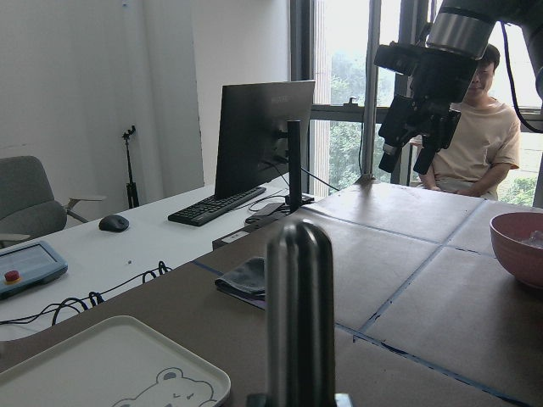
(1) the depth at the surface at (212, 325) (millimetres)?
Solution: 633
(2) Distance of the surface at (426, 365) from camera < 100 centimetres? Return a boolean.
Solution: True
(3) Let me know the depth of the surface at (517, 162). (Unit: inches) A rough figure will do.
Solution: 80
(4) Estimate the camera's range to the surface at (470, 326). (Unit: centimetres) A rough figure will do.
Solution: 61
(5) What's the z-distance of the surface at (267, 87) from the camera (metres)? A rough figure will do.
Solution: 1.16
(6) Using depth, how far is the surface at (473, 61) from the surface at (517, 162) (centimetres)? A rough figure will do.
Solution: 184
